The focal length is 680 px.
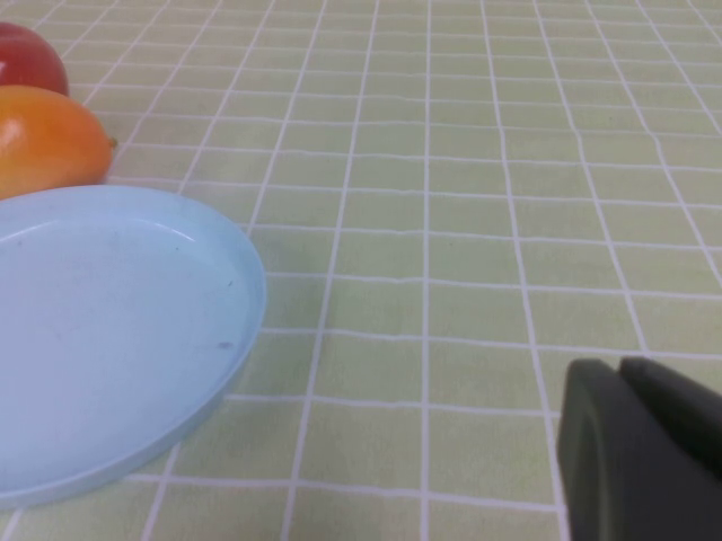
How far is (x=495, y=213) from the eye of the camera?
402 mm

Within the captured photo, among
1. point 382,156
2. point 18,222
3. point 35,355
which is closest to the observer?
point 35,355

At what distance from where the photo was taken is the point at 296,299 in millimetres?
343

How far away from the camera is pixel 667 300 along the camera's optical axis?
346 millimetres

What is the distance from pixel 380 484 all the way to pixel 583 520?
163 mm

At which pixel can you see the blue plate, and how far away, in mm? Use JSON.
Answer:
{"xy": [103, 327], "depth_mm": 320}

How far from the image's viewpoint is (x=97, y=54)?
55.5cm

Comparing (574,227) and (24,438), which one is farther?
(574,227)

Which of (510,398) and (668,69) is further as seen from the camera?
(668,69)

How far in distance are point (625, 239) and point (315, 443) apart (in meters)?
0.217

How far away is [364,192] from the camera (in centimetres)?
41.6

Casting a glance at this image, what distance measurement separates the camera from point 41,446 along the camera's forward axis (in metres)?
0.271

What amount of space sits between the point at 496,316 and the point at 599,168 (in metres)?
0.163

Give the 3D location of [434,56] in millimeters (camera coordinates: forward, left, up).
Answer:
(568, -63, 189)

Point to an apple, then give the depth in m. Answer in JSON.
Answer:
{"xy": [28, 62], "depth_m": 0.409}

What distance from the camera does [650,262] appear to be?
0.369m

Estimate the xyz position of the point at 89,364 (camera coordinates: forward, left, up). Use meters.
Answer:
(0.303, 0.118, -0.035)

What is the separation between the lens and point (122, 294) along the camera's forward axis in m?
0.335

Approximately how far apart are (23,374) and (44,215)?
0.102 metres
